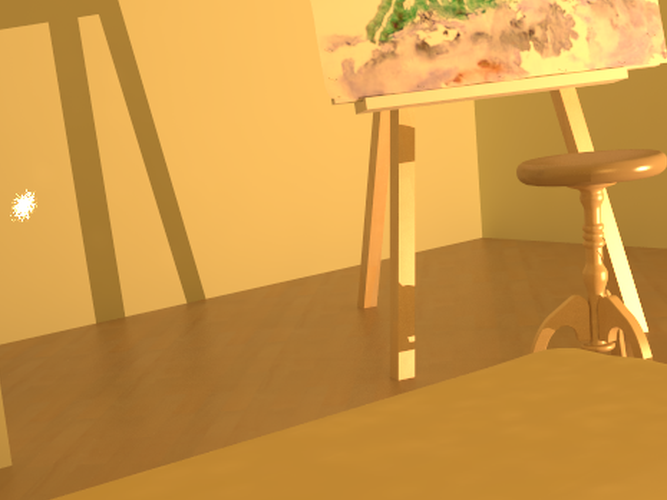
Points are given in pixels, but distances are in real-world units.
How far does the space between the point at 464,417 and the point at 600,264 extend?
1.80m

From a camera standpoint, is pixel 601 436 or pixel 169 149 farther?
pixel 169 149

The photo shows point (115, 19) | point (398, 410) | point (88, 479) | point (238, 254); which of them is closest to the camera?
point (398, 410)

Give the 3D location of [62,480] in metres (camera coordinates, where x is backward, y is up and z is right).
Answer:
(-2.75, -0.51, -0.60)

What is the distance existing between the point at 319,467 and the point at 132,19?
354 centimetres

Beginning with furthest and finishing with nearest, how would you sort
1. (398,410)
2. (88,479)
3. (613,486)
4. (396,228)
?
(396,228)
(88,479)
(398,410)
(613,486)

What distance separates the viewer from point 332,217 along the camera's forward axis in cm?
528

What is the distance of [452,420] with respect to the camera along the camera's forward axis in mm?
1465

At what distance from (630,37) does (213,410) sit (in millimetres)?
1571

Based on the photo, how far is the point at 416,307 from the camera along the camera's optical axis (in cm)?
436

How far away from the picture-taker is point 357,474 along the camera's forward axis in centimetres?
130

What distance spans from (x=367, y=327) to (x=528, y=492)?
2892mm

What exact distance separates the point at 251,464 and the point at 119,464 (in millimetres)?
1539

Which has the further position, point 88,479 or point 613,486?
point 88,479

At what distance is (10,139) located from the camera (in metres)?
4.35

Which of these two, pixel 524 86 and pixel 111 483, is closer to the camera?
pixel 111 483

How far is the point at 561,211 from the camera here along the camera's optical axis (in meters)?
5.46

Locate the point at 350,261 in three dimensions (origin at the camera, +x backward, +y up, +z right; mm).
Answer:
(-5354, -50, 70)

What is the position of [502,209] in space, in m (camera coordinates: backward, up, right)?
(-5.72, 0.17, 0.74)

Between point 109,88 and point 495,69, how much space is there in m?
1.64

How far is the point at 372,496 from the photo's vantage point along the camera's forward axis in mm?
1229

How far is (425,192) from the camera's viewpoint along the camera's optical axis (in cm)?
560

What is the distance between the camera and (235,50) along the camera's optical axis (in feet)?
16.2
